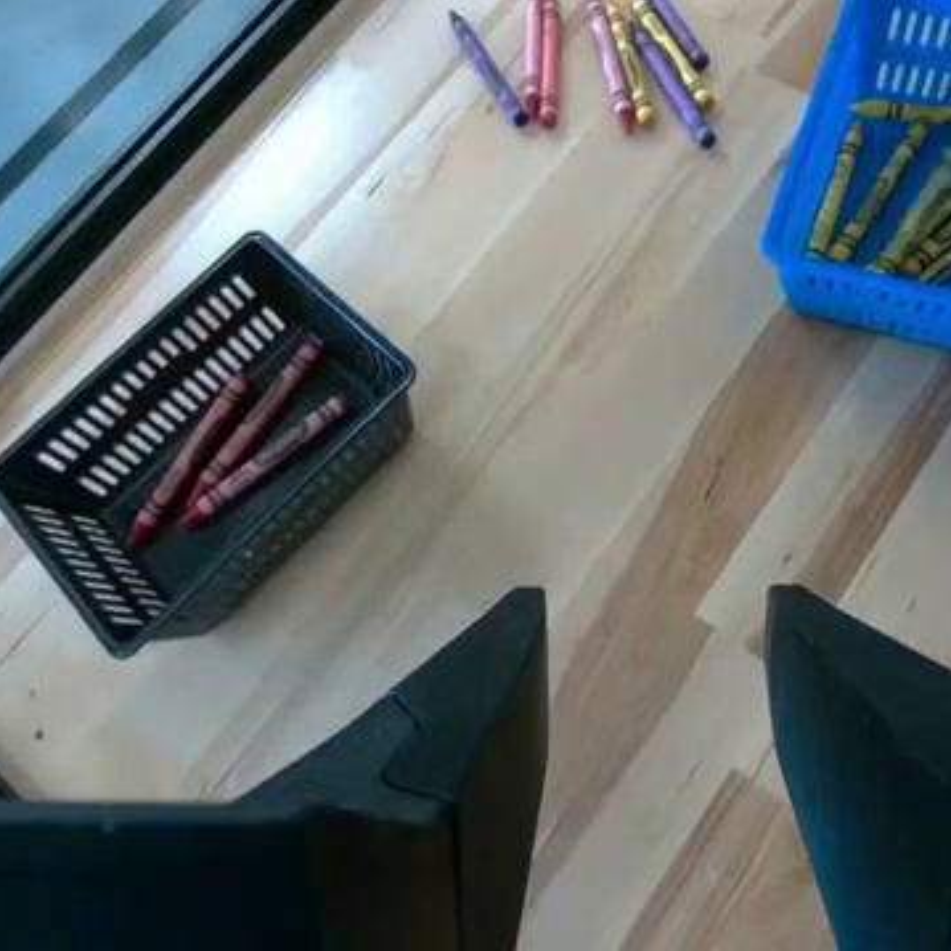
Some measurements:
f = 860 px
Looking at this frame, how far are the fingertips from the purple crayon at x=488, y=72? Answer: Looks like 41.3 cm.
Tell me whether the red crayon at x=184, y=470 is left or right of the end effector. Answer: The red crayon at x=184, y=470? left.
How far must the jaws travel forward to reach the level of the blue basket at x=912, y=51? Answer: 32.9 cm from the fingertips.
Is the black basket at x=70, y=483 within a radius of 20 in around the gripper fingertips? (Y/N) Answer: Y
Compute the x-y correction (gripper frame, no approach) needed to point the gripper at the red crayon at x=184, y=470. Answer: To line the gripper up with the red crayon at x=184, y=470 in its own frame, it should move 19.1 cm to the left and 7.1 cm down.
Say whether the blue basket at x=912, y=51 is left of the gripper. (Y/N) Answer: N
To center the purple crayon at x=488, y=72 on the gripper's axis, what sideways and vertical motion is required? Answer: Move 6.2 cm to the left and 10.4 cm up.
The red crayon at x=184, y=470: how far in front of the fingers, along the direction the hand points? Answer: 26.4 cm or so.
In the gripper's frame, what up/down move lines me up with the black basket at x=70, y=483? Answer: The gripper's vertical error to the black basket at x=70, y=483, expressed in its own frame, is 7.2 cm down.
